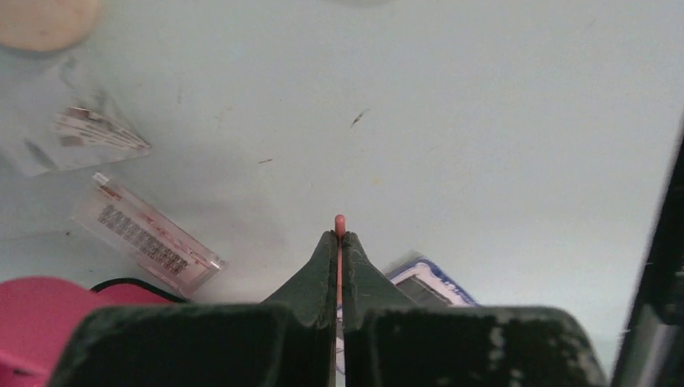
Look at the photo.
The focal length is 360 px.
In this image, the depth of point <484, 358> is roughly 3.0 centimetres.
In this image, the depth of point <94, 146> is roughly 25.8 centimetres.
A straight line from point <579, 110> to point <94, 146> would be 31.4 centimetres long.
Point <172, 251> lies at roughly 30.4 centimetres from the camera.
Measured from the camera, the closer of point <519, 328> and point <221, 130> is point <519, 328>.
The camera is separated from point <579, 110> by 18.8 centimetres.
The z-distance from the camera to point <353, 105> is 20.8 centimetres.
